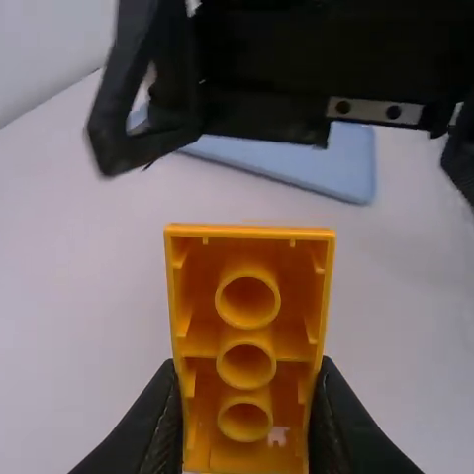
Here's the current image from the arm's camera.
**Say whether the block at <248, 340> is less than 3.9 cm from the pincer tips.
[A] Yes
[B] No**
[A]

